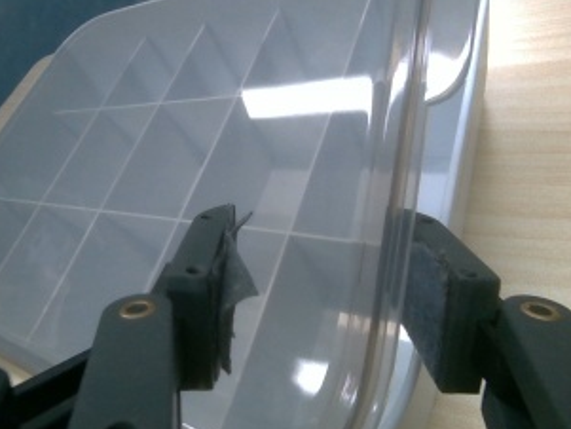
Point x=412, y=300 has a depth from the camera of 8.9 cm.
From where the picture was taken, point x=467, y=289 is about 7.5 cm away.
The depth of point x=188, y=297 is 7.3 cm.
Point x=393, y=291 sits 9.2 cm from the camera.
Along the camera's viewing axis, point x=410, y=314 is 9.0 cm out.
